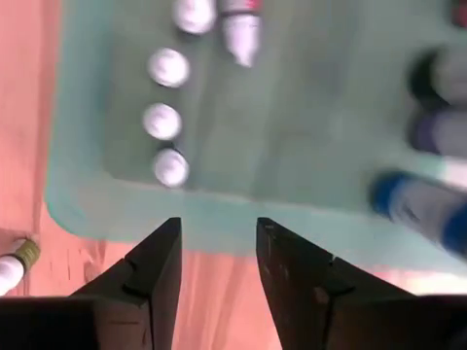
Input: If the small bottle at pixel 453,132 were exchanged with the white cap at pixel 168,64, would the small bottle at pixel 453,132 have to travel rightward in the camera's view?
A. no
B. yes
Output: A.
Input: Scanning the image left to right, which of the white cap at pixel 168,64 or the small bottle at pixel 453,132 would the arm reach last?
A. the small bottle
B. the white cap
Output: A.
